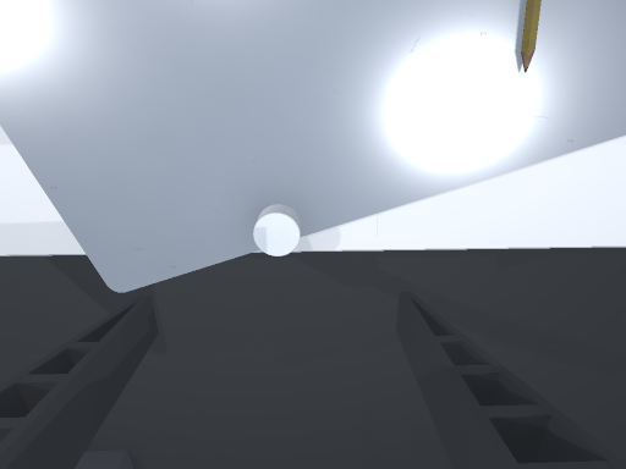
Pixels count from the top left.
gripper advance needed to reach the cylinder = 10 cm
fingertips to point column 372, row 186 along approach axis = 12 cm
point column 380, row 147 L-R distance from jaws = right by 6 cm
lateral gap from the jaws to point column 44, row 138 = left by 16 cm
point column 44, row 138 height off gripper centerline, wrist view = up by 5 cm
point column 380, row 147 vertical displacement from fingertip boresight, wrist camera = up by 5 cm
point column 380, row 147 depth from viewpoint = 21 cm
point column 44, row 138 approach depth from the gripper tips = 12 cm
